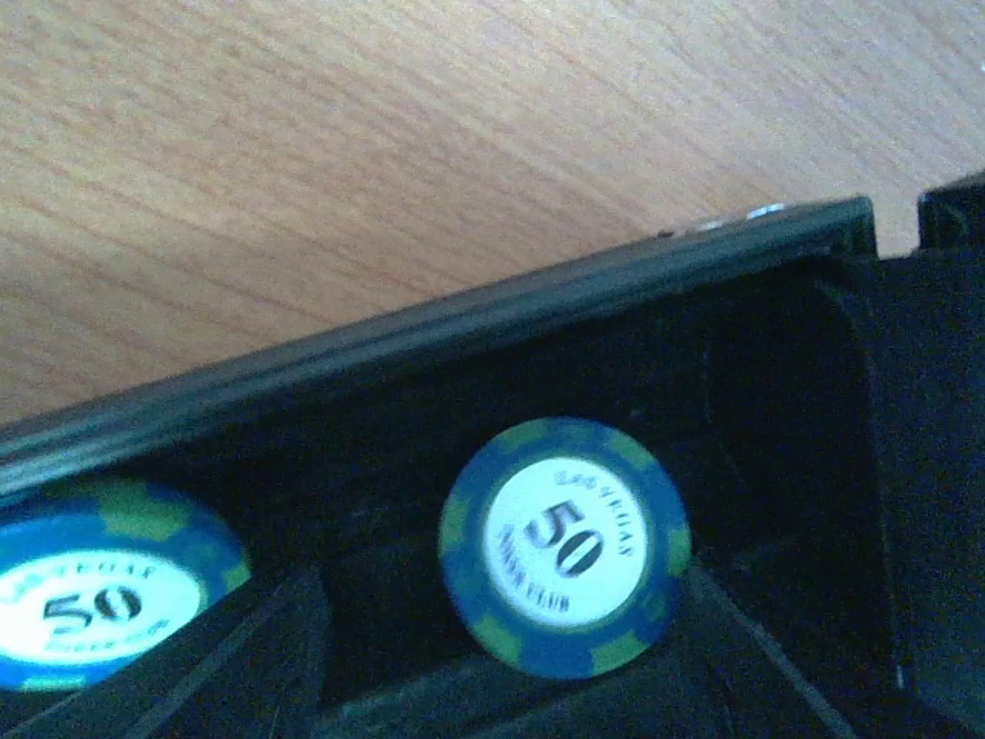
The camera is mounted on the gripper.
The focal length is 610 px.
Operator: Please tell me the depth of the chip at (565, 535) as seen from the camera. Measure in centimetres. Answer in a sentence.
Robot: The distance between the lens and the chip at (565, 535) is 9.6 centimeters.
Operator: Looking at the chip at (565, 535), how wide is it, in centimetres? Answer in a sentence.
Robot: The chip at (565, 535) is roughly 3.9 centimeters across.
